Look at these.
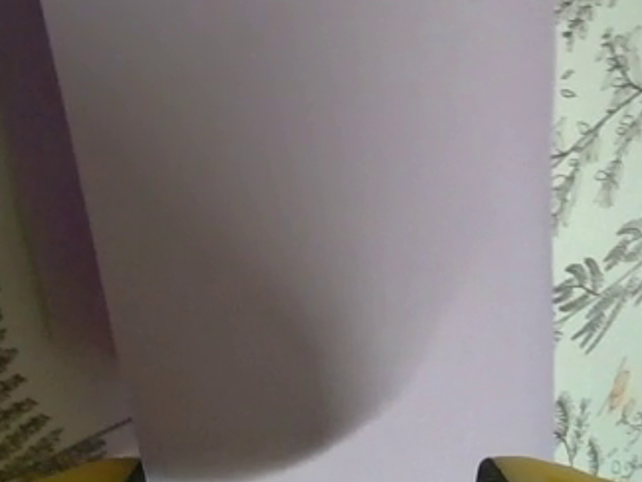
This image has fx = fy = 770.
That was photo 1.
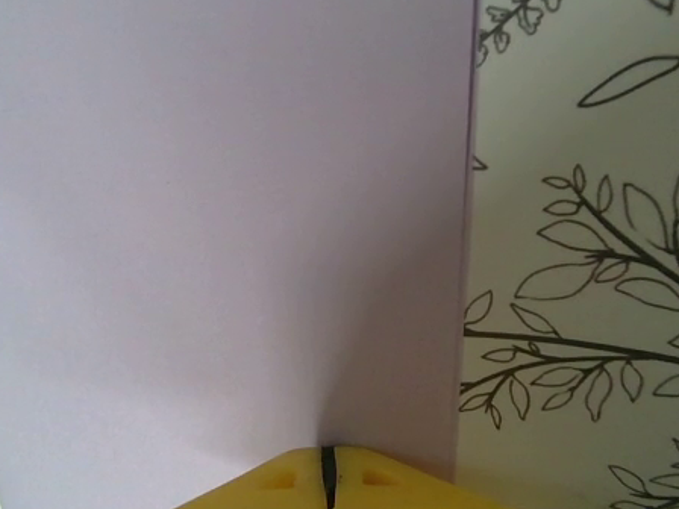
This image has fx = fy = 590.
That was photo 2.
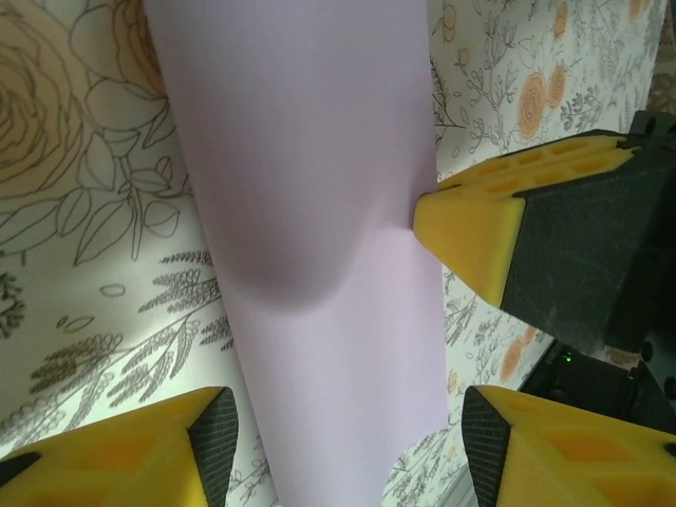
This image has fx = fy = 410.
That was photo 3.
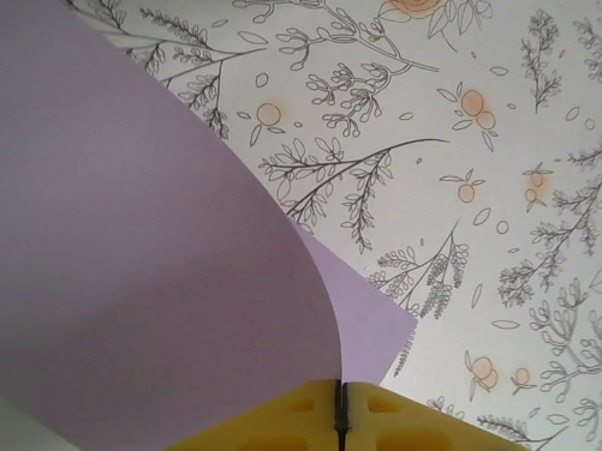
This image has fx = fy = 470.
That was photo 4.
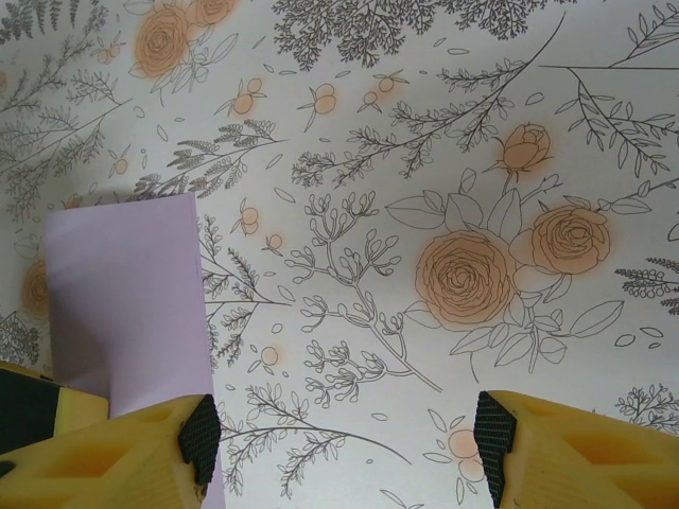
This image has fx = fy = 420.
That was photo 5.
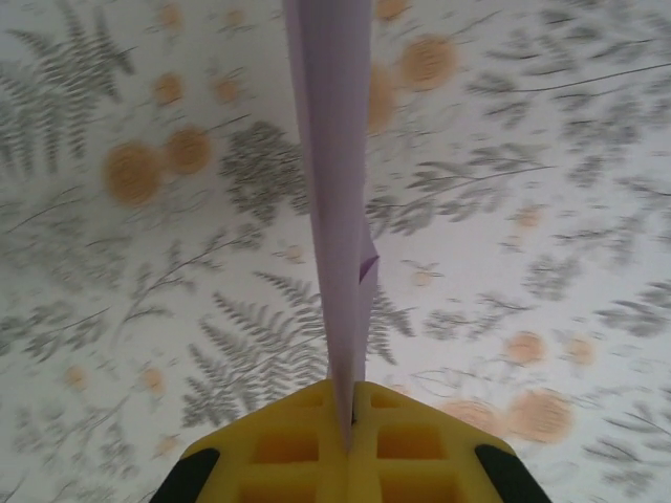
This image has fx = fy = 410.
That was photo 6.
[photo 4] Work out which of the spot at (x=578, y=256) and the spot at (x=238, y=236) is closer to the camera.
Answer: the spot at (x=238, y=236)
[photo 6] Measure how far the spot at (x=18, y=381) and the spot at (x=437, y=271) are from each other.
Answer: 0.293 metres
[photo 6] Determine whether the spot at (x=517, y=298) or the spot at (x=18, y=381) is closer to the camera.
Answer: the spot at (x=517, y=298)
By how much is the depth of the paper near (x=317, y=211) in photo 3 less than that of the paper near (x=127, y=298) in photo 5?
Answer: 0.125 metres
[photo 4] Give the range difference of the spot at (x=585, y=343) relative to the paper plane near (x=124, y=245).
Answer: 0.047 metres
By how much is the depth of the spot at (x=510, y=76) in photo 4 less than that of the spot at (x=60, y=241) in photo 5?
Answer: 0.046 metres
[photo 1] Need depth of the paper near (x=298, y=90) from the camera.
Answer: 0.101 metres
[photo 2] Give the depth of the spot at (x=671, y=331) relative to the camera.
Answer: 0.065 metres
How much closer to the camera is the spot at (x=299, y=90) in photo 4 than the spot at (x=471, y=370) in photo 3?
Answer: 0.097 metres
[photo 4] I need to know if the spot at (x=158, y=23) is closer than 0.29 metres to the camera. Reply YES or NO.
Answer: YES
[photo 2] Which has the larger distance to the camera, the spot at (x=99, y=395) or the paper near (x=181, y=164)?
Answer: the spot at (x=99, y=395)
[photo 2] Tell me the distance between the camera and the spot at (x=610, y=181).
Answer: 0.062 metres
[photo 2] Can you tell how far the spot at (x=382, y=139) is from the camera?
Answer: 0.069 metres
